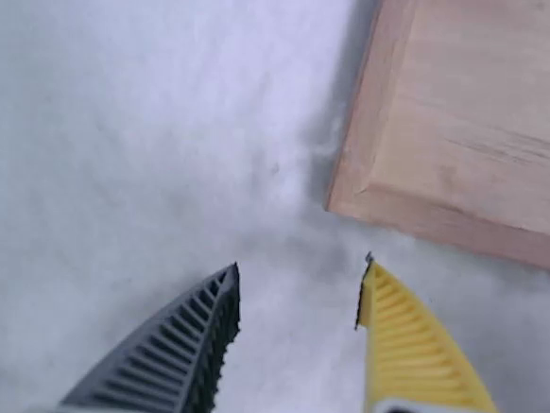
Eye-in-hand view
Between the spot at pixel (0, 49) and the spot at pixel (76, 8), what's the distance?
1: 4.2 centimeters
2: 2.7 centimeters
2
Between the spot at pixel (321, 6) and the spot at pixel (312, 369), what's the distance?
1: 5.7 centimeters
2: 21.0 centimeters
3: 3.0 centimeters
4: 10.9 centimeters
4
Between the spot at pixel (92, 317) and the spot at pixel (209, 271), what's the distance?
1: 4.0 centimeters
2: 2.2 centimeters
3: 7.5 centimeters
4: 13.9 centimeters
1
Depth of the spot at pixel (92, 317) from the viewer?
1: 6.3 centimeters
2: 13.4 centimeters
2
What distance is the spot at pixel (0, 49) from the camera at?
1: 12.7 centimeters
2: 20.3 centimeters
1
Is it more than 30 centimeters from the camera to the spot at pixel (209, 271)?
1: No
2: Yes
1
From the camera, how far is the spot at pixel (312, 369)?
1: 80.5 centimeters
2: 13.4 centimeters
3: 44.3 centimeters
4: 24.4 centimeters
2
